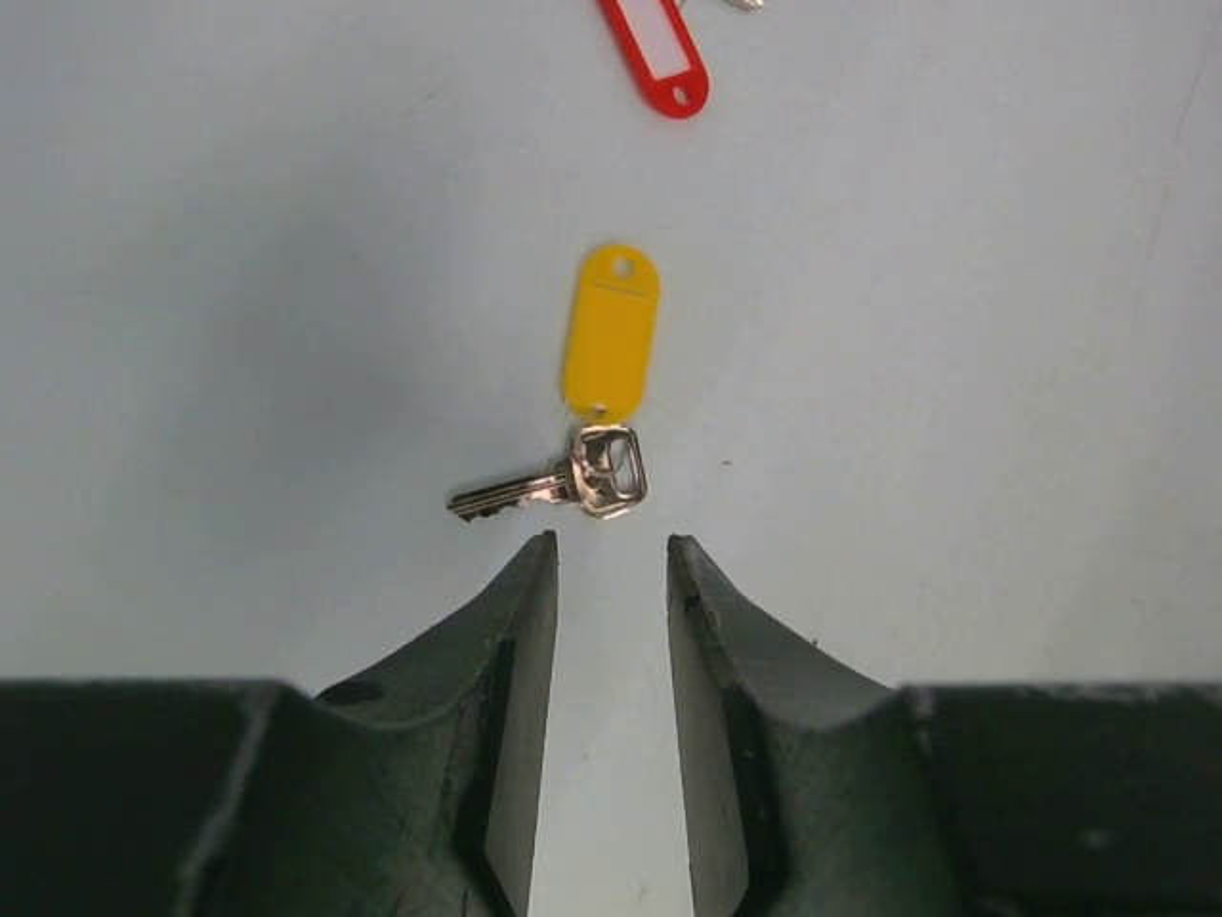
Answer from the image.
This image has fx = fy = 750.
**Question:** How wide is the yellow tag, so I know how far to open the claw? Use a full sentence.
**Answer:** The true width of the yellow tag is 2.2 cm.

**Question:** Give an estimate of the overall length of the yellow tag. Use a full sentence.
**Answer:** In real life, the yellow tag is about 4.9 cm long.

